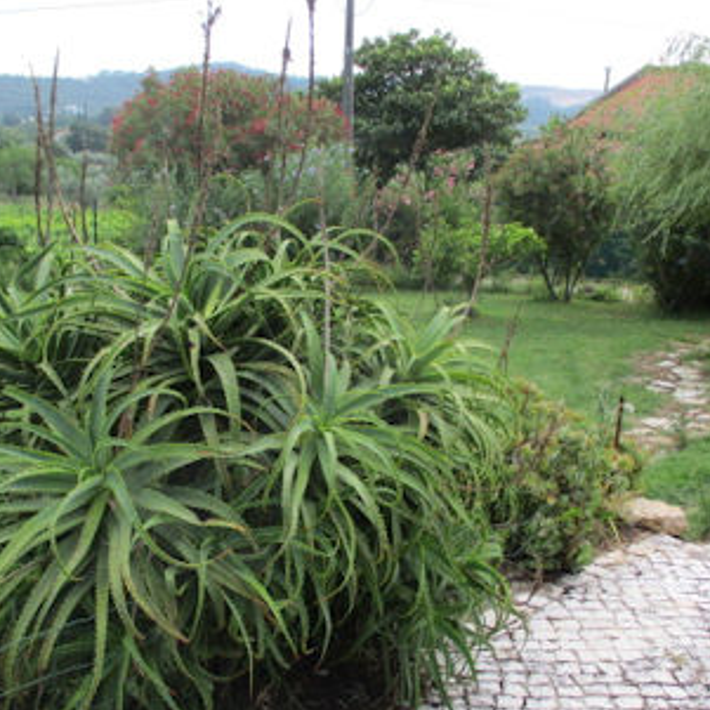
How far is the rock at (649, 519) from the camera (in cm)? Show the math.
Edges: (618, 511), (689, 523)
True size: about 34.4 cm
Size in the image = sqrt((689 - 618)^2 + (523 - 511)^2) = 72 px
Focal length: about 910 px
Distance = focal length * true size / size in the image = 910 * 34.4 / 72 = 434.8 cm
